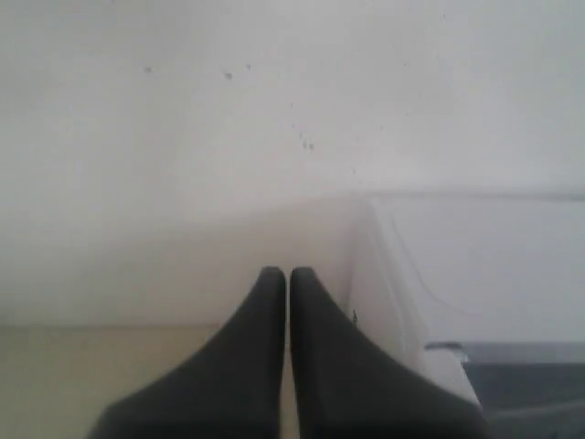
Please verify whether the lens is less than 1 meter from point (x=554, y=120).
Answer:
Yep.
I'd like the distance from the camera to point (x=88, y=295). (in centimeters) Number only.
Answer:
68.1
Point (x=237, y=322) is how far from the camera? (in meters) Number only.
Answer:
0.085
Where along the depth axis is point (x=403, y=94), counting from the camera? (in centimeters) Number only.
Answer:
54.4
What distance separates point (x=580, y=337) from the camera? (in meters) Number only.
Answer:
0.365
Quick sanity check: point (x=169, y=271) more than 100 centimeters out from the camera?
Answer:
Nope.
